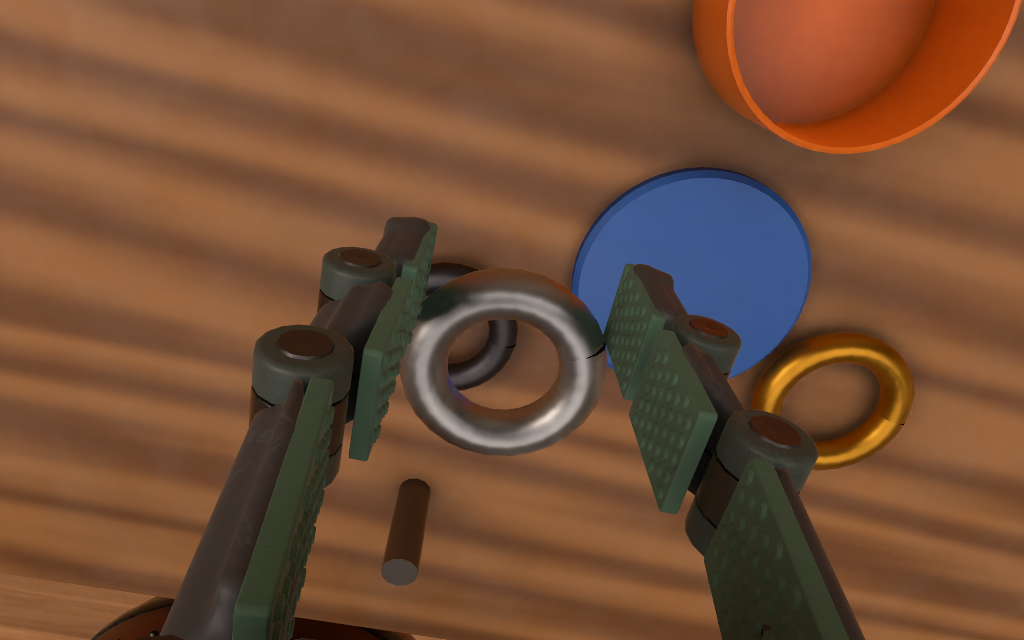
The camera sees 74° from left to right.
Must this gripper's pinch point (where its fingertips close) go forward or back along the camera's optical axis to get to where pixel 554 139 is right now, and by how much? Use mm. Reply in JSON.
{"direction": "forward", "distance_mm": 153}

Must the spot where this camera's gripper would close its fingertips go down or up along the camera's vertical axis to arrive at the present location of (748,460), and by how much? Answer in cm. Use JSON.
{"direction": "down", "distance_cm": 2.5}

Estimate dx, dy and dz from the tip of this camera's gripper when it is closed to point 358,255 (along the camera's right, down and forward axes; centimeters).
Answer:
(-3.7, -1.3, -2.3)

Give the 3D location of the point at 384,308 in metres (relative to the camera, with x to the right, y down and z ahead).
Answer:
(-0.025, -0.002, 0.130)

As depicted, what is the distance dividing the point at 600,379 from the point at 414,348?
0.173 ft

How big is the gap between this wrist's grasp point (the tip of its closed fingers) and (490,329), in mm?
186

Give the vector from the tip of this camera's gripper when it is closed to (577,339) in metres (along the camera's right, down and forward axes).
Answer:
(0.014, 0.007, 0.012)

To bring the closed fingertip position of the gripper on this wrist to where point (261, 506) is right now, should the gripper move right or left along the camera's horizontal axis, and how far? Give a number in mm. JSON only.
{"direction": "left", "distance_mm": 32}

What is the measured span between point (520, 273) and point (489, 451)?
0.055 meters

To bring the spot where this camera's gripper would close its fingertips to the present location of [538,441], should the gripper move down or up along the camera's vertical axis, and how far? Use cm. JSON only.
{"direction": "down", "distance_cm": 3.7}

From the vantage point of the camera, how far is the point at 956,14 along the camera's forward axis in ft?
0.919

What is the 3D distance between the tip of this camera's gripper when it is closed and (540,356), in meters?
0.208

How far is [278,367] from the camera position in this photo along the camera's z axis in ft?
0.340

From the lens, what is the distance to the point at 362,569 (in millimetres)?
449

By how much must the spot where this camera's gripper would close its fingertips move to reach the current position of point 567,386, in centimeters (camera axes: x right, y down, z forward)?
(1.2, 2.0, 2.0)

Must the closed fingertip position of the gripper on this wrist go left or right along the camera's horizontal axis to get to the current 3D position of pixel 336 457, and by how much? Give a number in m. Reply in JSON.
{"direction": "left", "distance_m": 0.034}

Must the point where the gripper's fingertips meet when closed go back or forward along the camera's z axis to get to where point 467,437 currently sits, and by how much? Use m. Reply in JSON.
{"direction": "forward", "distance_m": 0.025}

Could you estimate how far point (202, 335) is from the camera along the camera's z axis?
371 millimetres

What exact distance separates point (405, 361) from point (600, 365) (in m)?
0.054

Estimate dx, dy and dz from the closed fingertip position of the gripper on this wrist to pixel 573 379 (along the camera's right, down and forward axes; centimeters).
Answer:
(1.4, 1.8, 1.8)
